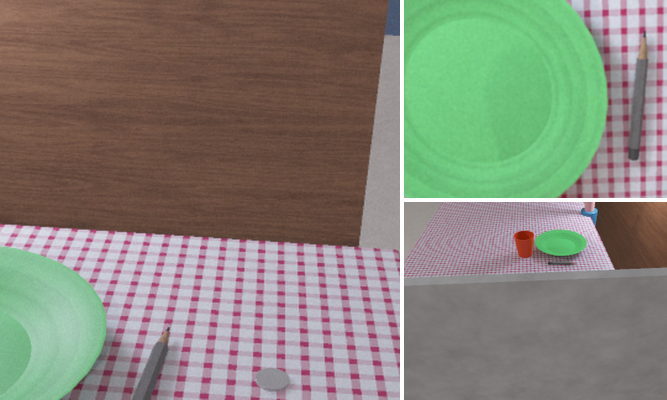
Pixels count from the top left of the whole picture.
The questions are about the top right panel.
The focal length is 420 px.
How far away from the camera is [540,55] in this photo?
1.222ft

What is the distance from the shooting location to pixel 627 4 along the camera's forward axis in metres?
0.36

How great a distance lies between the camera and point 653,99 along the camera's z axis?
372 mm

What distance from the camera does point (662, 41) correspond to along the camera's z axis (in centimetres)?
36.0

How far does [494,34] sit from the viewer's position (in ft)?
1.23

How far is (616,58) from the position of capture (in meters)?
0.37

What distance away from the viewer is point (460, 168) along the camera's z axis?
0.41m
